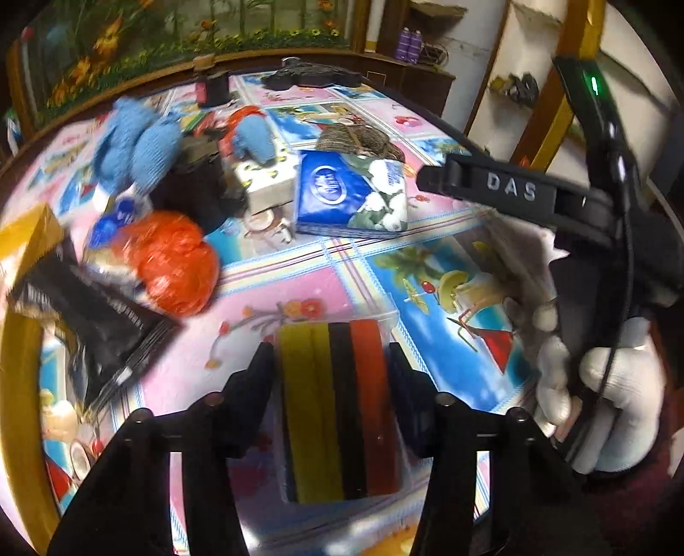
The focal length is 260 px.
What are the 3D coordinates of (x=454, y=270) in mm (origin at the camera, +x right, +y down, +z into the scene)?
(89, -8, 175)

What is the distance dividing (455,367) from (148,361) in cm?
17.3

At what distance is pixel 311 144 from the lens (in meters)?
0.255

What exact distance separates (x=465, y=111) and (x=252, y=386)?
174.2 cm

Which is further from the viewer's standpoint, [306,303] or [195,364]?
[306,303]

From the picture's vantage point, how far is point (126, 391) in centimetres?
10.4

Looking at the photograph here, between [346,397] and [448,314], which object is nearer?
[346,397]

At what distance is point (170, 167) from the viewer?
11.1cm

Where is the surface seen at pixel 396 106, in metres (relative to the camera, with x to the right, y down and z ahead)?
(0.113, -0.292, 0.361)

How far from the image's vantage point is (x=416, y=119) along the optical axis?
1.091 feet

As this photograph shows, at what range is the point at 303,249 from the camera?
17.2cm

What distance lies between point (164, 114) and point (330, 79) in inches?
12.10

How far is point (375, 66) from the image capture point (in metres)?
1.037

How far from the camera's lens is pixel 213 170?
0.143 m

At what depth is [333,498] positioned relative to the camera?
0.082 meters

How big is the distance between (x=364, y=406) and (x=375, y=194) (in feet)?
0.413
